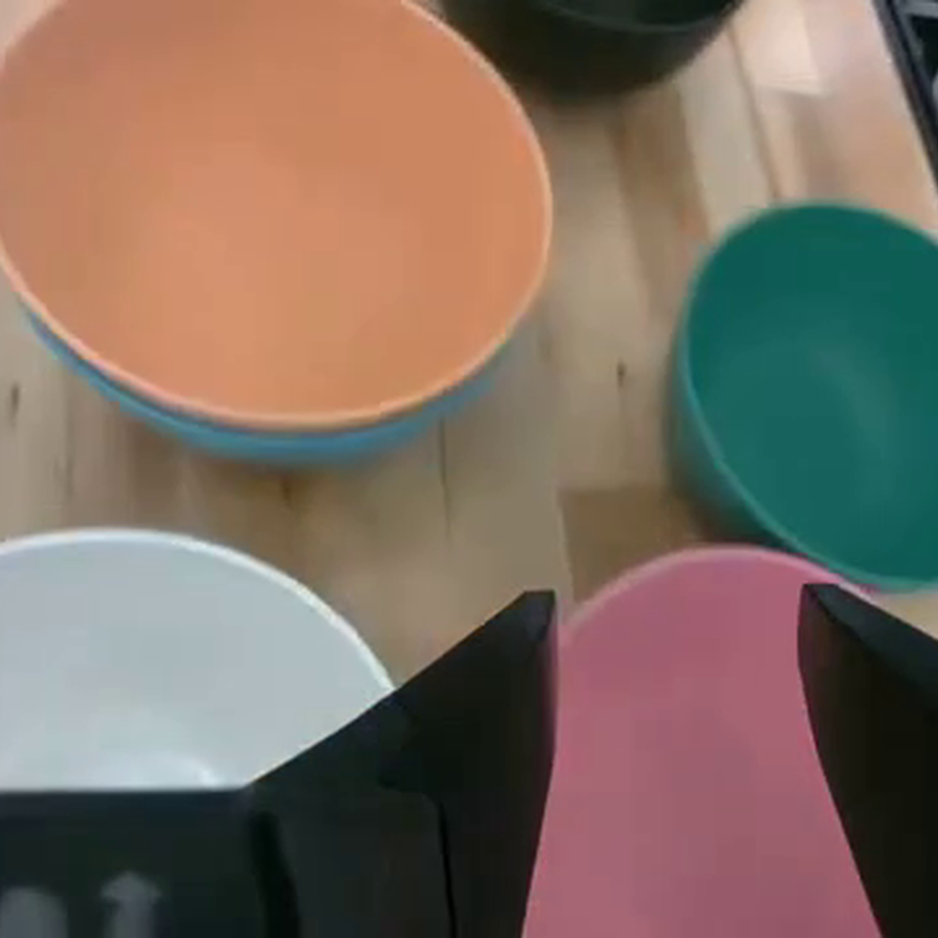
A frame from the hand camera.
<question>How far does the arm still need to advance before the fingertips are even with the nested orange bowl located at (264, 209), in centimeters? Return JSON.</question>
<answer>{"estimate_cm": 20.6}</answer>
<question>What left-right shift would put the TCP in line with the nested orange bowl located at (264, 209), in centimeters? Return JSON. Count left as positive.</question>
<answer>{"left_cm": 12.5}</answer>
